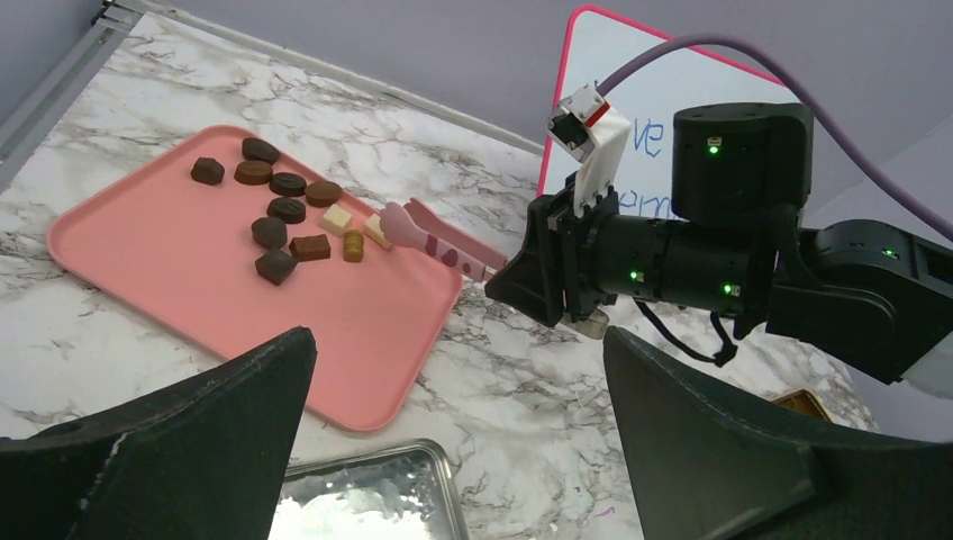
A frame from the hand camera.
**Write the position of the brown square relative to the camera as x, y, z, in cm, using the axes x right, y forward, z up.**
(-16.1, 45.7, 2.7)

